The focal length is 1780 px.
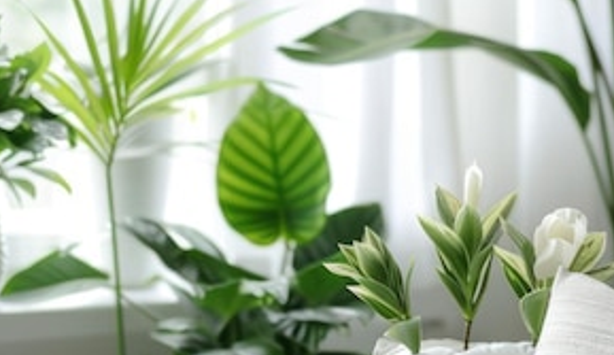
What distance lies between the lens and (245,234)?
3.11 metres

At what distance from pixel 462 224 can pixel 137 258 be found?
128 cm

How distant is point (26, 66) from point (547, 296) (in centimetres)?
113

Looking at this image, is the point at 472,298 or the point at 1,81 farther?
the point at 1,81

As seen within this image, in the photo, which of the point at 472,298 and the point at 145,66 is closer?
the point at 472,298

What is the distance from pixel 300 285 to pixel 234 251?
266 millimetres

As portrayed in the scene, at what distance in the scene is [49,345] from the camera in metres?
3.22

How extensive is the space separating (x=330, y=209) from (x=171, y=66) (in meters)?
0.47

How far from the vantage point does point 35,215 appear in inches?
133

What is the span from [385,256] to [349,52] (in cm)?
92

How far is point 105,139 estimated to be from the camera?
3.06m

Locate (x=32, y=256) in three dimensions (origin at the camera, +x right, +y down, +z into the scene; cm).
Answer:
(-51, 15, 335)

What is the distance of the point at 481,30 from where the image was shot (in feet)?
11.4

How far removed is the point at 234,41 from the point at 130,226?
0.42 metres

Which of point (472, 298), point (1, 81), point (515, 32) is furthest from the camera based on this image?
point (515, 32)

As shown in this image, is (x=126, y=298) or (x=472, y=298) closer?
(x=472, y=298)

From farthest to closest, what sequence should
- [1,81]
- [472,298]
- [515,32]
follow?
[515,32] → [1,81] → [472,298]

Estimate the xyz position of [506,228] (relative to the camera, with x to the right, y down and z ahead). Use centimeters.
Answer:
(24, 6, 215)

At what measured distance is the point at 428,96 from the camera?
10.9 ft

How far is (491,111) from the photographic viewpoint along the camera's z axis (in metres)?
3.46

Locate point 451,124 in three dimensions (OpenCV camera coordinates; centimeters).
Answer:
(27, -10, 335)

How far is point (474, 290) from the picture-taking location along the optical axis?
2.16 m

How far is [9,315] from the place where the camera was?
3.06 m
